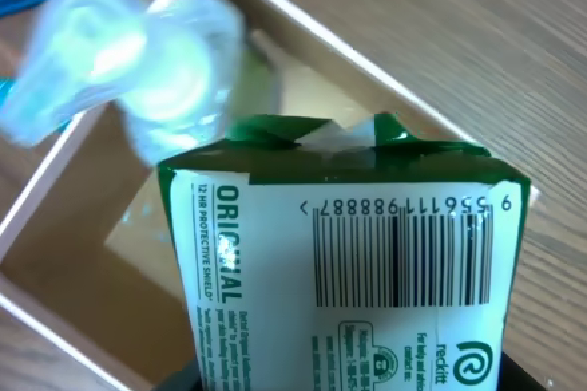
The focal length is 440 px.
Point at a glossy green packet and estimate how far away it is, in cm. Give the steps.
Position in the image: (353, 272)
Opposite edges: (181, 279), (512, 279)
Span in pixels = 512 - 181 = 331 px
True span ≈ 5.0 cm
Depth = focal length × true span / span in pixels = 440 × 5.0 / 331 = 6.6 cm
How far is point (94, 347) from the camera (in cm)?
20.1
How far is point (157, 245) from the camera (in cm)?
29.8
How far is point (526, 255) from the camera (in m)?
0.30
